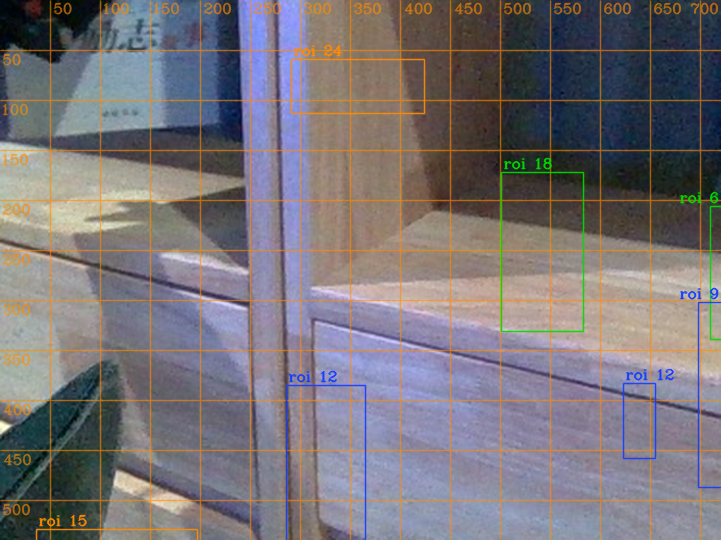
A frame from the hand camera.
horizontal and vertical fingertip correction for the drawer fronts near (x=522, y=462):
7 cm to the right, 23 cm down.
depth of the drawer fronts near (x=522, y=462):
38 cm.
